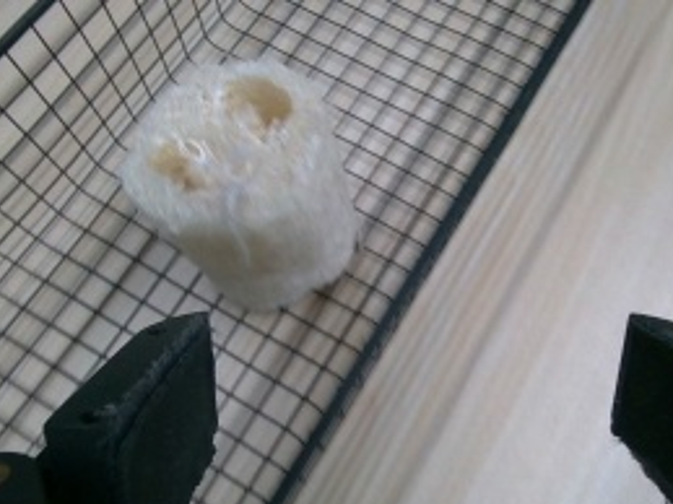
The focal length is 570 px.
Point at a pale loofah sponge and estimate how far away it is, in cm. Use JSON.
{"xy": [235, 183], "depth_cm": 14.8}
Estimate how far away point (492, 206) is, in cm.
24.3
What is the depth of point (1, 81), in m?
0.26
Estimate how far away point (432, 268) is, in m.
0.23
